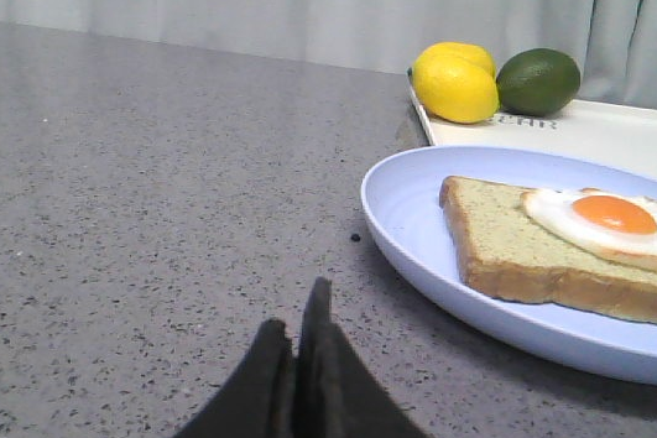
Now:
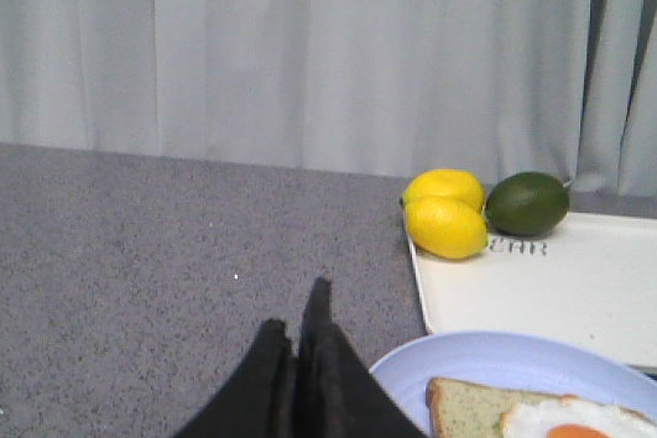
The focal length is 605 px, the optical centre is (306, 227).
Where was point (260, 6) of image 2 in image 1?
out of view
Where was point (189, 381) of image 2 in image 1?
[191, 180]
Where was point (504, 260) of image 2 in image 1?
[513, 128]
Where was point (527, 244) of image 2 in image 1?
[537, 121]
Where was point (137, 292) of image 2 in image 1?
[135, 122]
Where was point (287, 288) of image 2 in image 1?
[292, 132]
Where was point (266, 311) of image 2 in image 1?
[270, 143]
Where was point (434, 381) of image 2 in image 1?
[450, 178]
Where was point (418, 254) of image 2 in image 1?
[427, 115]
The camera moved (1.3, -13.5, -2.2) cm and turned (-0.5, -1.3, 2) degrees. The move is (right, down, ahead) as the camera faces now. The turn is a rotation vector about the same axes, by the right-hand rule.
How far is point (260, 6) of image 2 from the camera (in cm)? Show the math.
Match in image 1: out of view, so can't triangulate
Estimated depth ≈ 68.6 cm
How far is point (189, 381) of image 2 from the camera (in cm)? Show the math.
Match in image 1: (191, 180)
Lens distortion: small
With the camera's turn undone = (191, 180) rotated by (0.5, 1.3, -2) degrees = (203, 179)
Shift in y = 179 - 381 = -202 px
Pixels from centre = 179 - 227 = -48 px
Depth = (focal length · move down - pixels from centre · move ahead) / shift = (605 · (-13.5) - (-48) · (-2.2)) / (-202) = (-8167.5 - 105.6) / (-202) = -8273.1 / (-202) = 41.0 cm
